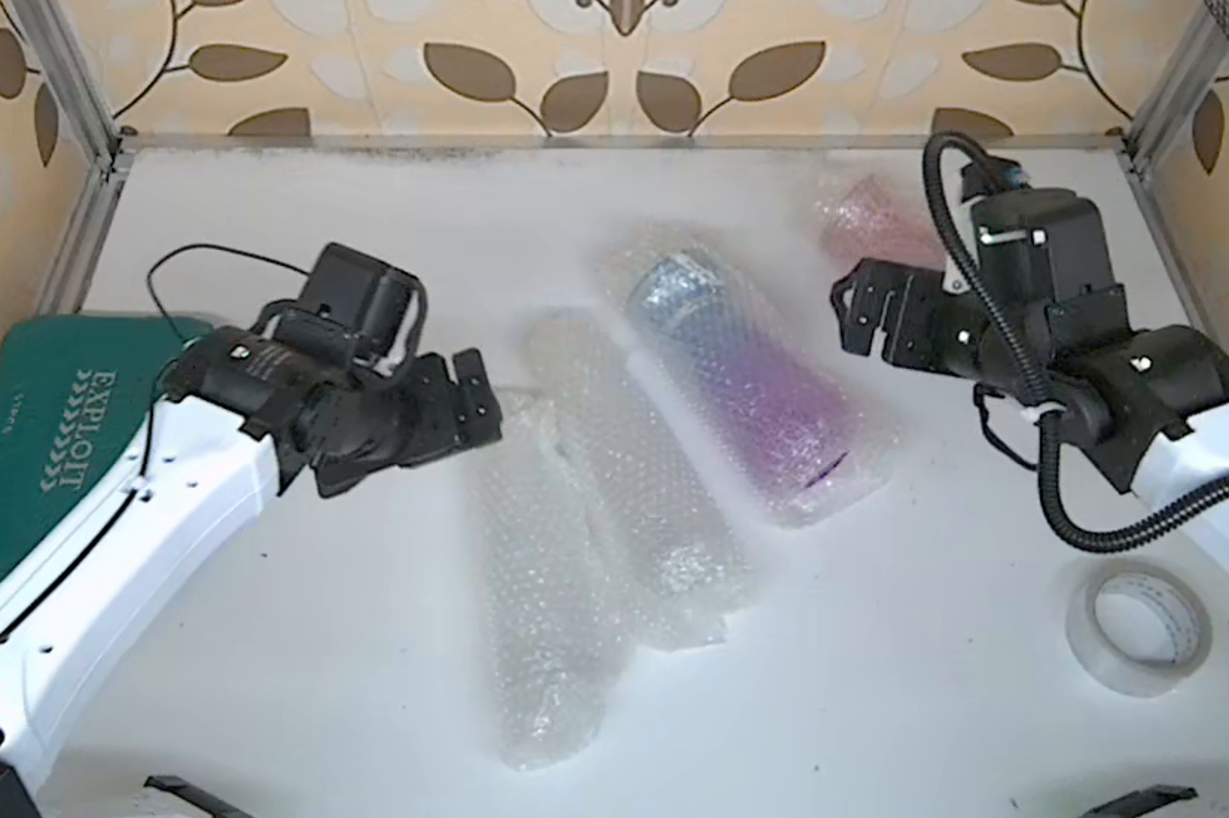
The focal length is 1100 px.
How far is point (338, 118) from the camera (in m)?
1.253
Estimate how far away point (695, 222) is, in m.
1.097
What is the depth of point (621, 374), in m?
1.021
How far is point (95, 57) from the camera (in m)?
1.190
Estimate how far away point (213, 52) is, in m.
1.174
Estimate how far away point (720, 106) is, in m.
1.231
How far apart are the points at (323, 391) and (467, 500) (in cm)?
39.6
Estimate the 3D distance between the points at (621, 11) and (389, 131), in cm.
31.6
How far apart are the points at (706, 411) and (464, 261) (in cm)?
31.5
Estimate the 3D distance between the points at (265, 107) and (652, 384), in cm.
55.1
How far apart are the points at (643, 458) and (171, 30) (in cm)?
68.2
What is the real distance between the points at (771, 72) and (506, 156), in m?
0.304
